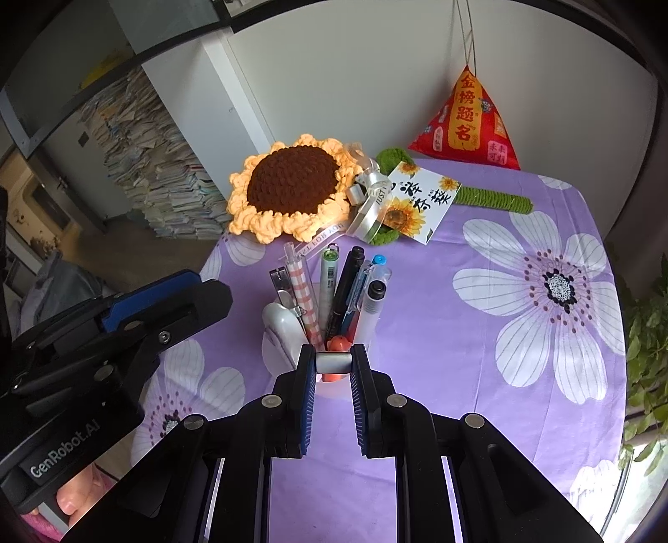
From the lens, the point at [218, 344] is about 28.1 cm away.
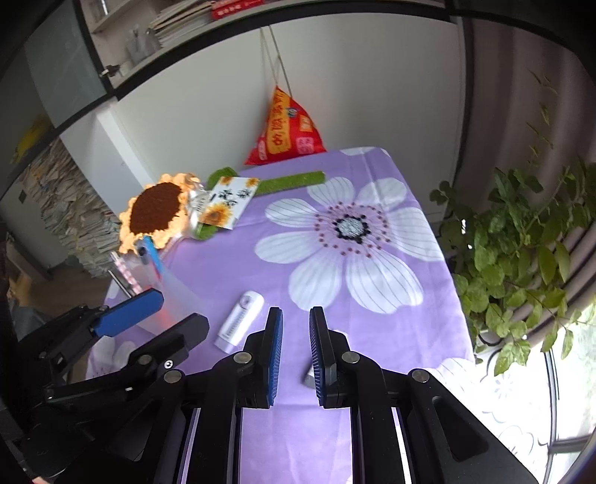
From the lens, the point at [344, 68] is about 43.3 cm away.
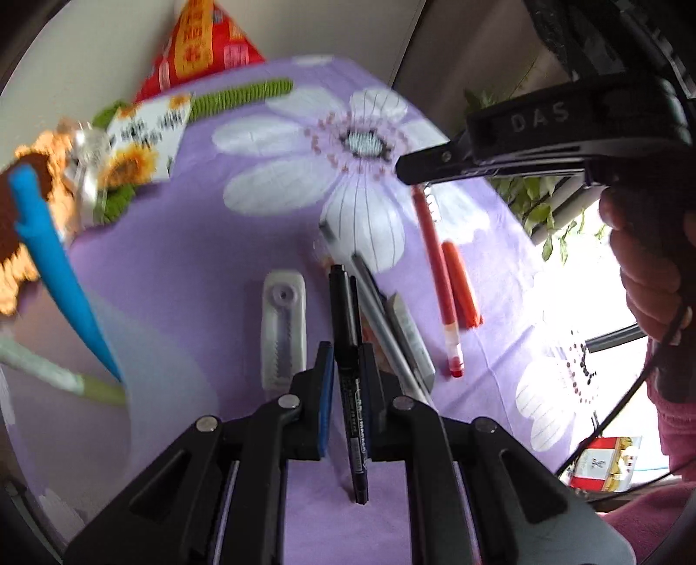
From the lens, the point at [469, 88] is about 51.6 cm away.
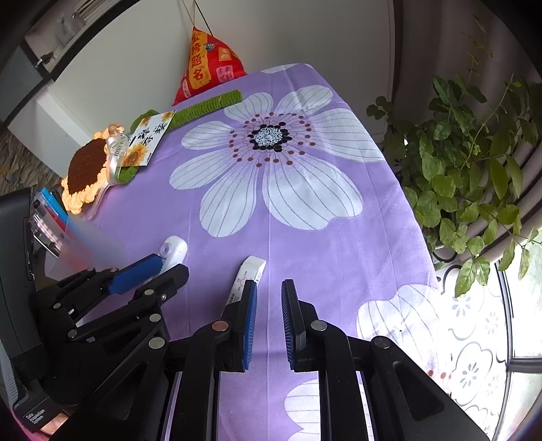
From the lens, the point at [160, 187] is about 24.4 cm away.
